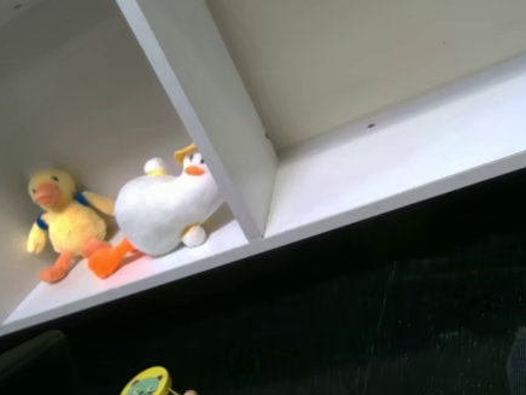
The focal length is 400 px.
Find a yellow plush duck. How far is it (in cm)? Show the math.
Position in the image: (70, 222)
Edges: (68, 271), (71, 177)
Apparent size = sqrt((71 - 68)**2 + (271 - 177)**2) = 94 px
Physical size ~ 11.5 cm
Distance = focal length * physical size / apparent size = 400 * 11.5 / 94 = 48.9 cm
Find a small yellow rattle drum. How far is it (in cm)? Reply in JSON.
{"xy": [147, 388], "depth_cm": 35.1}
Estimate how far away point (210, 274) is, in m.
0.492
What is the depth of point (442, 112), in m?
0.375
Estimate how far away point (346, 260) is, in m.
0.397
